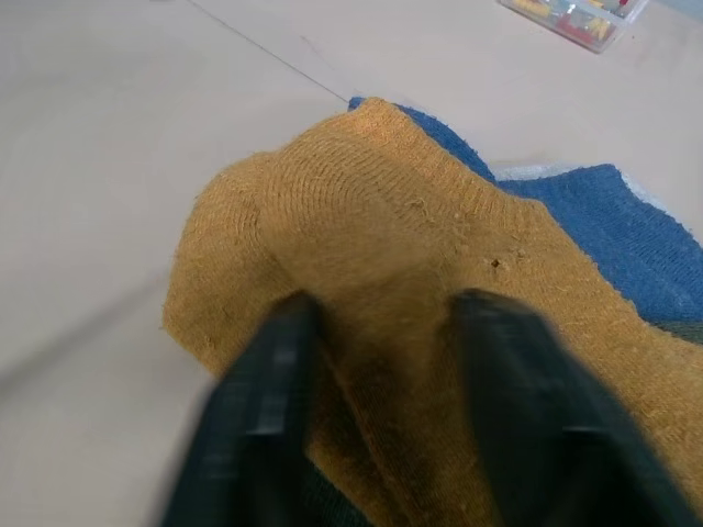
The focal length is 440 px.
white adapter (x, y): can't see any white adapter
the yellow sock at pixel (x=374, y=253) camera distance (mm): 93
